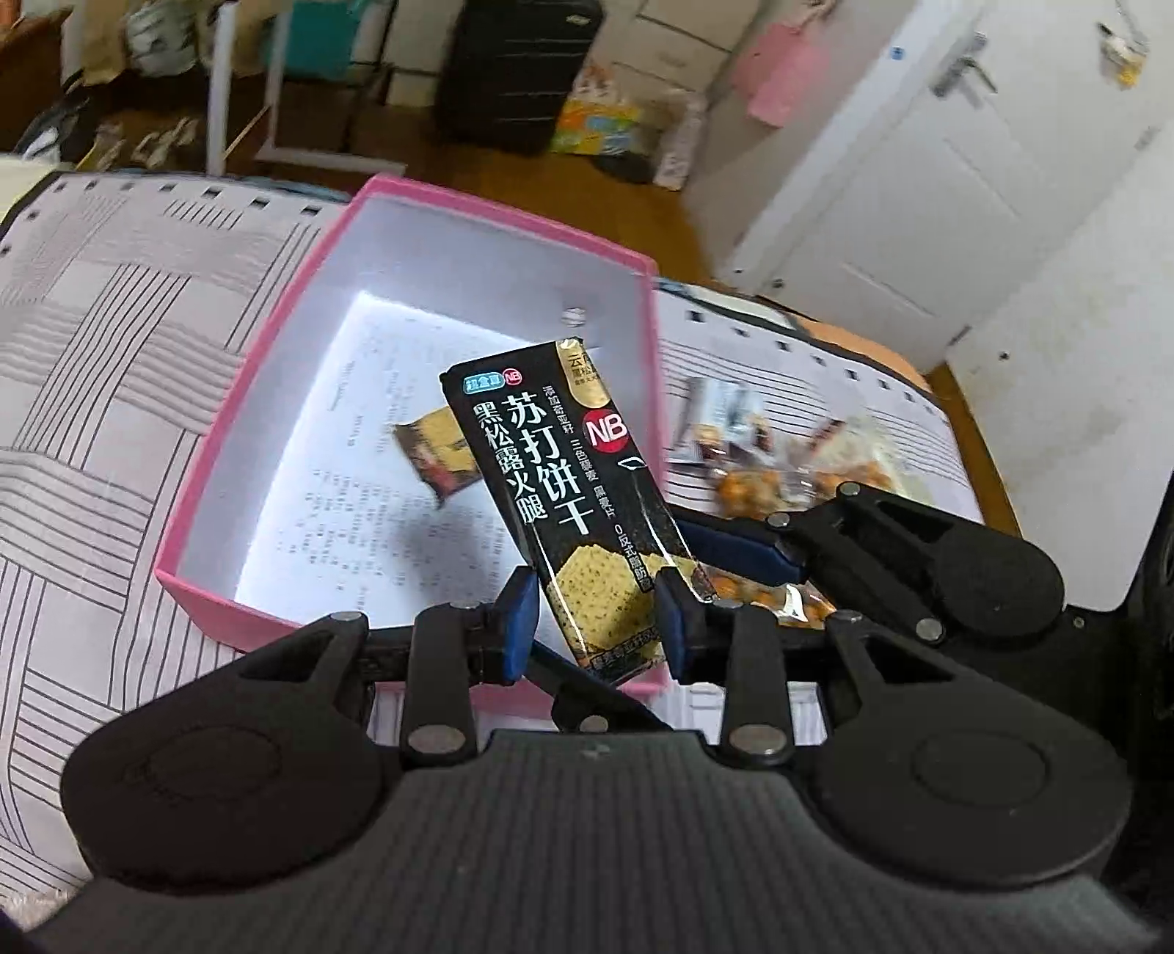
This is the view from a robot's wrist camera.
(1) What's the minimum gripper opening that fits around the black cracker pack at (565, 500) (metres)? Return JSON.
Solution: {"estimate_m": 0.049}
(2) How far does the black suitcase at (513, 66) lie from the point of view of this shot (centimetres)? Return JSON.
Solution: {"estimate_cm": 118.3}
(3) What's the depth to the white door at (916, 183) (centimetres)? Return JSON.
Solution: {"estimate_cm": 115.4}
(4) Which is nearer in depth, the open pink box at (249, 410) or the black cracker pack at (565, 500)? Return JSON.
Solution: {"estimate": "black cracker pack"}
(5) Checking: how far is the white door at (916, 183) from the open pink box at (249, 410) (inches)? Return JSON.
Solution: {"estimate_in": 61.4}
